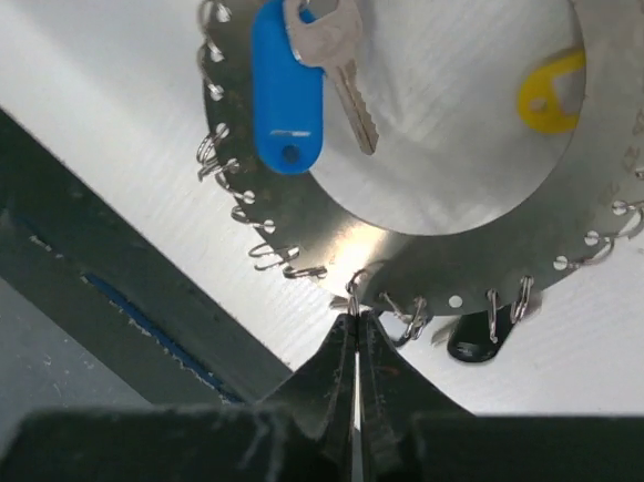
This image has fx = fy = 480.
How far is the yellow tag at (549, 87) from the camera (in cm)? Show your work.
True size ~ 2.2 cm
Edge pixels: (544, 132), (553, 60)
Apparent size = sqrt((553 - 544)**2 + (132 - 60)**2) = 73 px
Depth = focal length * true size / apparent size = 480 * 2.2 / 73 = 14.5 cm
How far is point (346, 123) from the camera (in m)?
0.178
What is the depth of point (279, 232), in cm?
16.6
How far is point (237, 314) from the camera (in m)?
0.255
